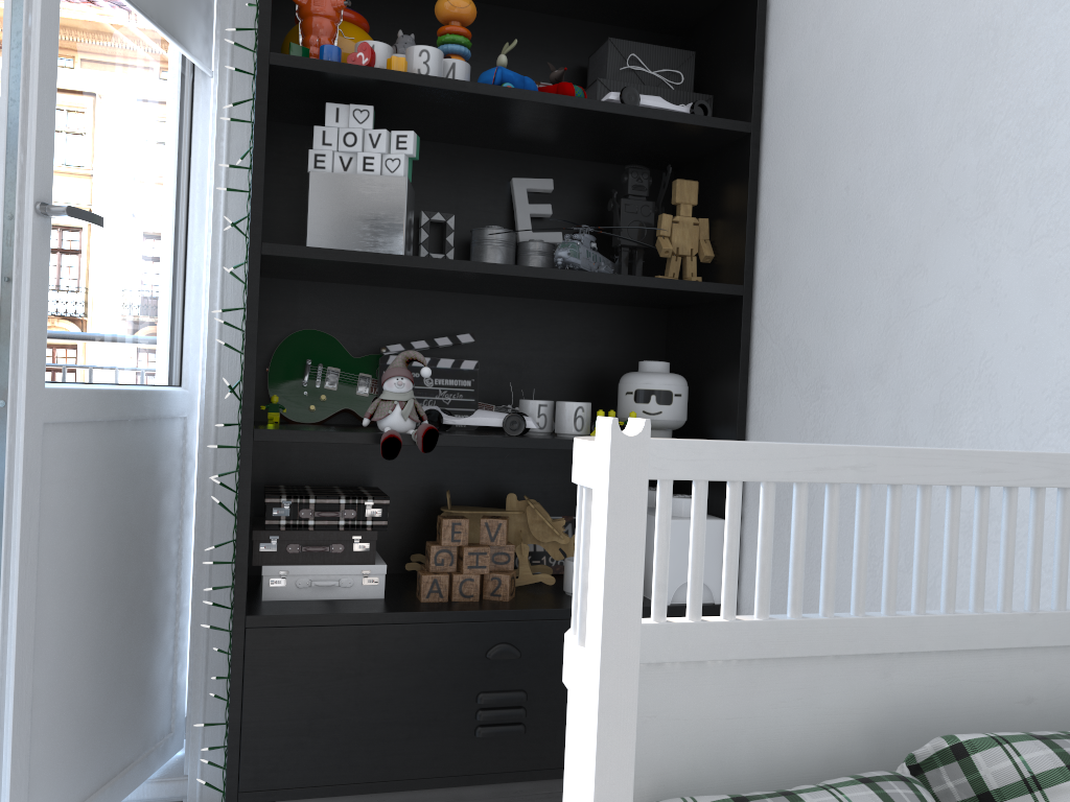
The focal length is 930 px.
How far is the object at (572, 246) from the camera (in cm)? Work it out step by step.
Edge pixels: (517, 243), (642, 253)
Real size ≈ 24.5 cm
Apparent size = sqrt((642 - 517)^2 + (253 - 243)^2) = 125 px
Depth = focal length * real size / apparent size = 930 * 24.5 / 125 = 182.3 cm
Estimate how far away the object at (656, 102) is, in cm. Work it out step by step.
Edge pixels: (602, 97), (711, 108)
Real size ≈ 20.8 cm
Apparent size = sqrt((711 - 602)^2 + (108 - 97)^2) = 110 px
Depth = focal length * real size / apparent size = 930 * 20.8 / 110 = 175.9 cm
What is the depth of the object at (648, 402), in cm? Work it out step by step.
Edge pixels: (652, 360), (652, 437)
Real size ≈ 15.4 cm
Apparent size = 437 - 360 = 77 px
Depth = focal length * real size / apparent size = 930 * 15.4 / 77 = 186.0 cm
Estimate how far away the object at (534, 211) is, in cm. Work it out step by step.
Edge pixels: (535, 178), (542, 241)
Real size ≈ 13.3 cm
Apparent size = sqrt((542 - 535)^2 + (241 - 178)^2) = 63 px
Depth = focal length * real size / apparent size = 930 * 13.3 / 63 = 196.3 cm
